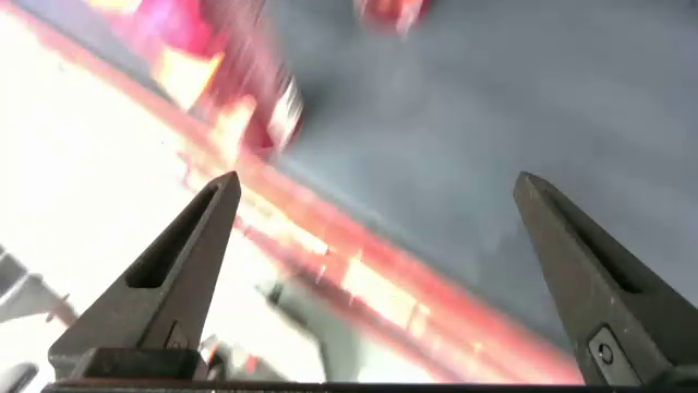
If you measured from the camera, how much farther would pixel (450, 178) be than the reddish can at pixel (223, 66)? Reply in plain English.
6.9 centimetres farther.
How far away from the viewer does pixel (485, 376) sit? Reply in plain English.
Close to 22.5 centimetres.
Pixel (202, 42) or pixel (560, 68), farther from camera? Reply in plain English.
Pixel (560, 68), it's more distant.
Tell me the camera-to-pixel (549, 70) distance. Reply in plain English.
I'd say 28.7 centimetres.
